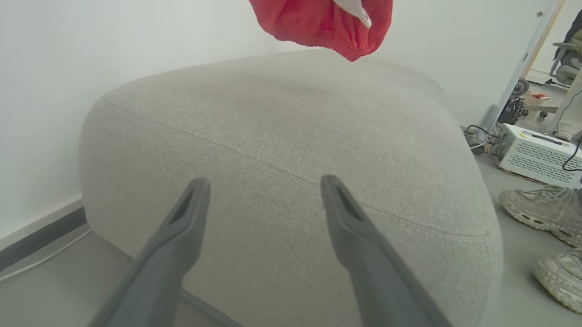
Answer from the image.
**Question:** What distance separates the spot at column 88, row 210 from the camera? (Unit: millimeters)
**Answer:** 408mm

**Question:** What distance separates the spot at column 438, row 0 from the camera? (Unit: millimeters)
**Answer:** 1195mm

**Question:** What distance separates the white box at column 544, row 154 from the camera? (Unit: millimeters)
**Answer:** 1106mm

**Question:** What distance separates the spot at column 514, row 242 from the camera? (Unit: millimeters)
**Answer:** 820mm

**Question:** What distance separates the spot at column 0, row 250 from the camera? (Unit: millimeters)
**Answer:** 433mm

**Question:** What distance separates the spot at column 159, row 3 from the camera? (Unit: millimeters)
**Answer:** 555mm

